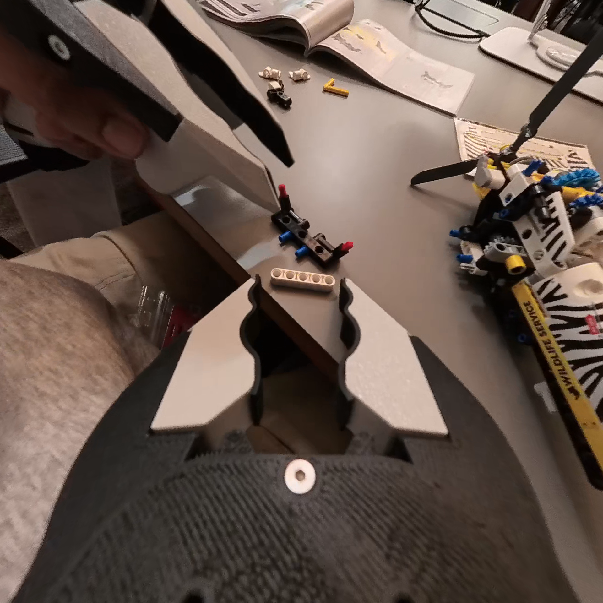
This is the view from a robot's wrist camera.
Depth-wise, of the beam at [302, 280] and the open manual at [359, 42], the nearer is the beam.
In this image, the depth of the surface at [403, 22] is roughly 40 cm.
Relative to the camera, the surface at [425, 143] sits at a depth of 25 cm.
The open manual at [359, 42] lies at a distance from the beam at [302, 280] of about 35 cm.
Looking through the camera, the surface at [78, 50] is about 8 cm away.
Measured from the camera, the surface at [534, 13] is 237 cm away.
